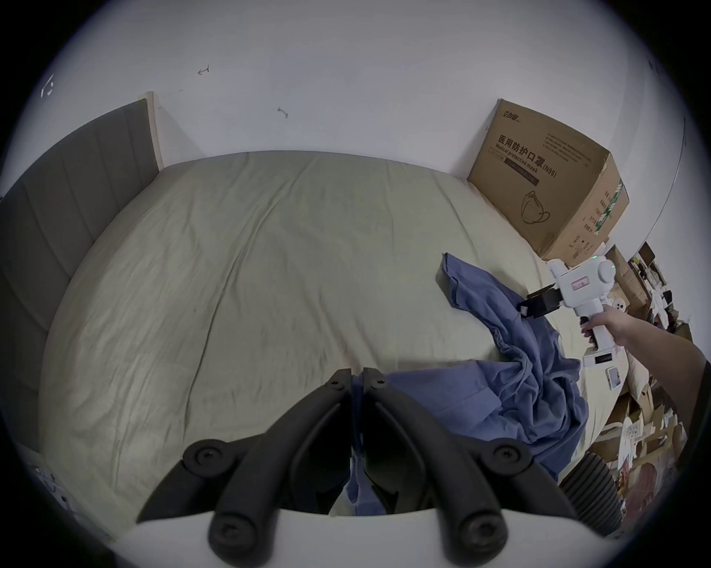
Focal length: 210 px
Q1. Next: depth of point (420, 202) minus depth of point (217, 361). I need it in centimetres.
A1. 36.1 cm.

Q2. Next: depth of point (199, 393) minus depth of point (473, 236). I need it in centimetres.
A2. -33.0 cm.

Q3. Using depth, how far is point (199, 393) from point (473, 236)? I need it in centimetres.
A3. 66.3 cm.

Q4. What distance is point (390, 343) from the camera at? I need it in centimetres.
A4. 27.4 cm.

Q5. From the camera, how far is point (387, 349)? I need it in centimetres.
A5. 26.7 cm.

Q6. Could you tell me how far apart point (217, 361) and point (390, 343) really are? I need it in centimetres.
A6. 22.6 cm.

